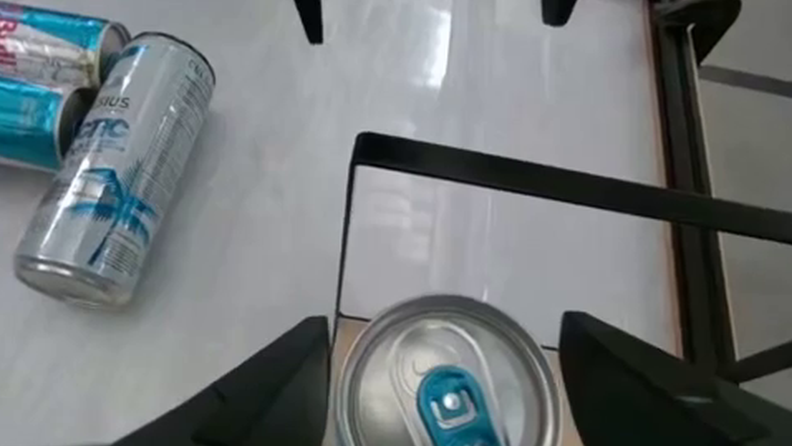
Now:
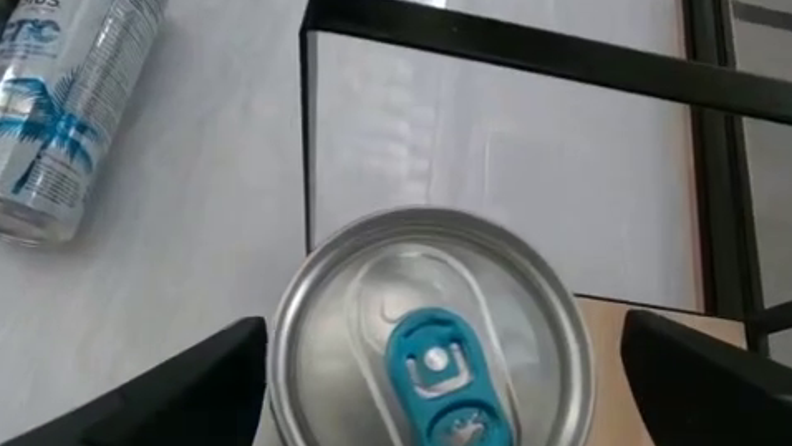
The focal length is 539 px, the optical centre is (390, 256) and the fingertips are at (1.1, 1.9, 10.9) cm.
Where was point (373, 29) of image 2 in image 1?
[403, 164]
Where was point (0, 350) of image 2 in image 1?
[63, 397]
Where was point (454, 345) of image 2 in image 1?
[464, 392]
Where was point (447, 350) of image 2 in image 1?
[459, 395]
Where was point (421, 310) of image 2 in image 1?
[441, 367]
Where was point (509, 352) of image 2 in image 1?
[502, 396]
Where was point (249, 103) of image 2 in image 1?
[279, 182]
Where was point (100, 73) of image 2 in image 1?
[158, 161]
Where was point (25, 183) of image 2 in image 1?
[98, 256]
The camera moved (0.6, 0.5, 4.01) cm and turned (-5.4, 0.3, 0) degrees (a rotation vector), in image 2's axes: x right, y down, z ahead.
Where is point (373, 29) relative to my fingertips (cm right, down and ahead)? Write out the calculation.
Match in image 1: (403, 164)
Lens distortion: small
With the camera's turn undone = (403, 164) rotated by (5.4, -0.3, 0) degrees = (400, 111)
Parallax in y = 111 − 29 = 82 px
Pixels from centre = 111 − 256 = -145 px
Depth = (focal length × move down − pixels from centre × move ahead) ÷ parallax = (539 × 0.5 − (-145) × 4.01) ÷ 82 = (269.5 − (-581.45)) ÷ 82 = 850.95 ÷ 82 = 10.4 cm
Right of the camera = (x − centre x) × depth ÷ focal length = (373 − 390) × 10.4 ÷ 539 = -0.3 cm
Down from the camera = (y − centre y) × depth ÷ focal length = (29 − 256) × 10.4 ÷ 539 = -4.4 cm
Offset = (right, down, depth) − fingertips = (-0.3, -4.4, 10.4) − (1.1, 1.9, 10.9) = (-1.4, -6.3, -0.5) cm
Would the fingertips close on that exact spot? no
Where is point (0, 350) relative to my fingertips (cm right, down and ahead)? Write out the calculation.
Match in image 1: (63, 397)
Lens distortion: small
With the camera's turn undone = (63, 397) rotated by (5.4, -0.3, 0) degrees = (66, 344)
Parallax in x = 66 − 0 = 66 px
Pixels from centre = 66 − 390 = -324 px
Depth = (focal length × move right − pixels from centre × move ahead) ÷ parallax = (539 × 0.6 − (-324) × 4.01) ÷ 66 = (323.4 − (-1299.24)) ÷ 66 = 1622.64 ÷ 66 = 24.6 cm
Right of the camera ≈ -18.1 cm
Down from the camera ≈ 4.4 cm
Offset = (right, down, depth) − fingertips = (-18.1, 4.4, 24.6) − (1.1, 1.9, 10.9) = (-19.2, 2.5, 13.7) cm
Would the fingertips close on that exact spot? no
